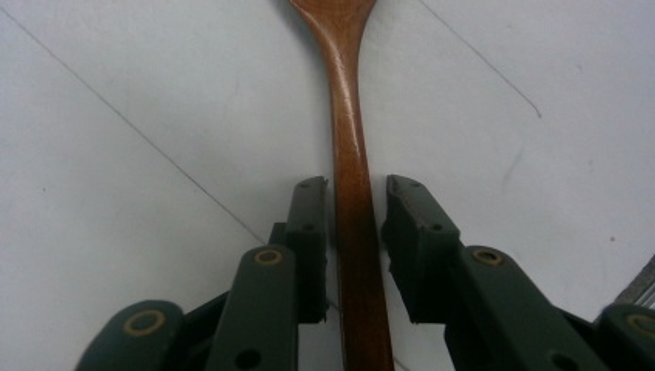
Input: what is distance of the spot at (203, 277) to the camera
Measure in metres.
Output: 0.115 metres or so.
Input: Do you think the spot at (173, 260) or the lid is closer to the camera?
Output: I don't see the lid anywhere in the frame.
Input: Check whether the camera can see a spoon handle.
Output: yes
